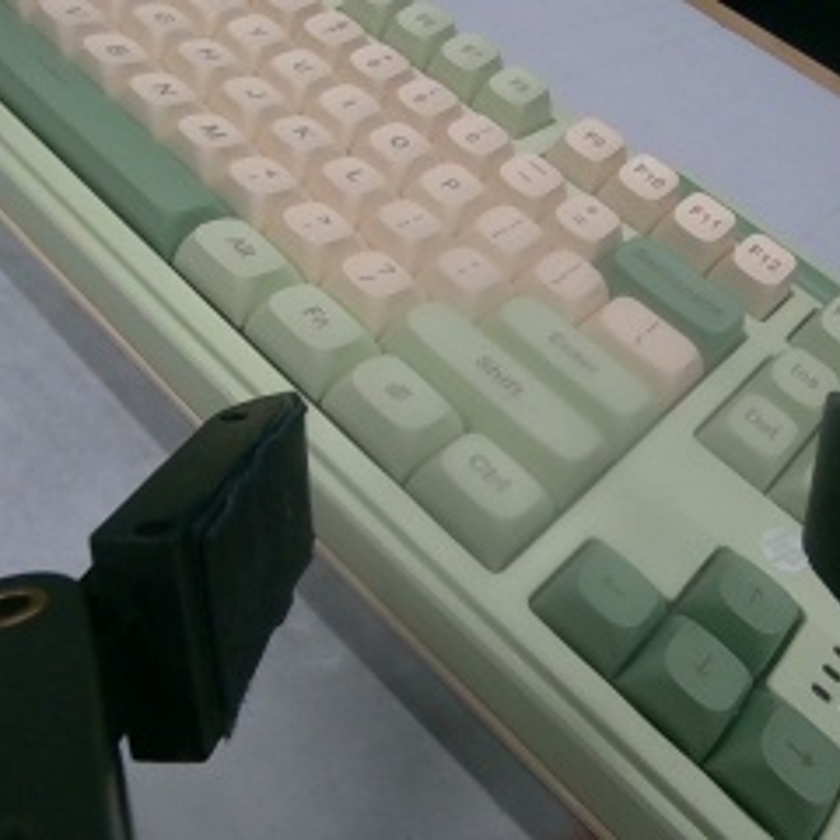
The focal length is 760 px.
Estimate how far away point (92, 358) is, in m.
0.162
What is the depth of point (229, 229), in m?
0.157
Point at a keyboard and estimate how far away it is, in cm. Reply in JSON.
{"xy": [355, 229], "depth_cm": 17.5}
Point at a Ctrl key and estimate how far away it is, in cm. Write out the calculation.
Position in the image: (470, 484)
Opposite edges: (440, 453), (527, 539)
Size in pixels = √((527 - 440)² + (539 - 453)²) = 122 px
Actual size ≈ 2.2 cm
Depth = focal length × actual size / size in pixels = 760 × 2.2 / 122 = 13.7 cm
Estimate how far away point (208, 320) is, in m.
0.150
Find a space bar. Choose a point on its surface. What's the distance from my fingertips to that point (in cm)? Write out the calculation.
Where the fingertips would meet: at (559, 464), depth ≈ 11.2 cm
Space bar: at (127, 166), depth ≈ 16.2 cm
Ahead = object depth - fingertip depth = 16.2 - 11.2 = 5.0 cm
Right of the fingertips ≈ -8.8 cm
Down from the fingertips ≈ -6.1 cm
Distance = √(ahead² + right² + down²) = √(5.0² + (-8.8)² + (-6.1)²) = 11.8 cm
